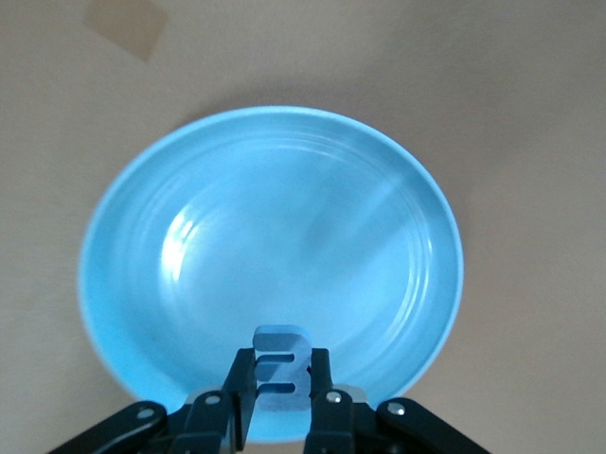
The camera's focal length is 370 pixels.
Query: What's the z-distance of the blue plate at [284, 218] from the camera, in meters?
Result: 0.194
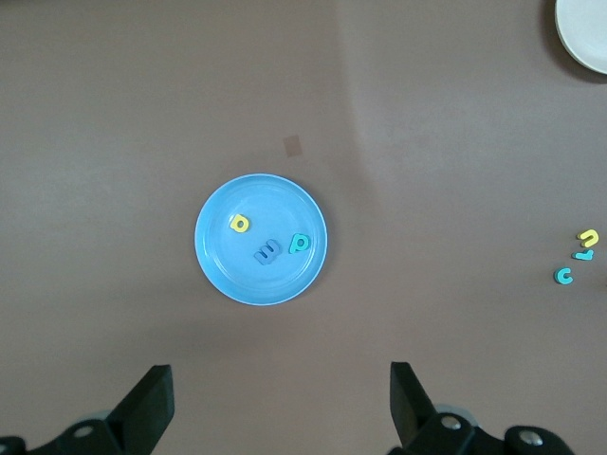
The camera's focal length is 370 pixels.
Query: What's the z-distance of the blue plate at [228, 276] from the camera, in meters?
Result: 0.568
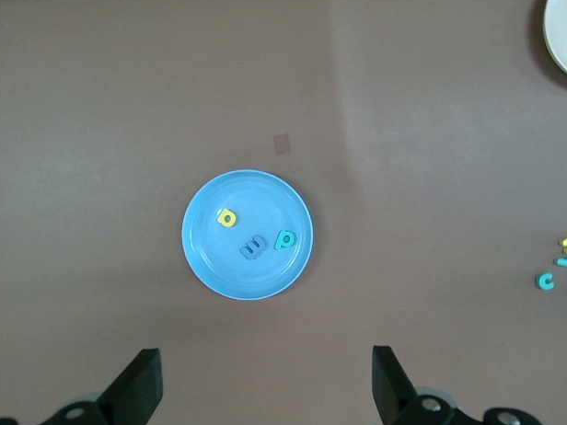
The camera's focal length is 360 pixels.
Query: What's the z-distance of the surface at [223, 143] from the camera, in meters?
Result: 0.556
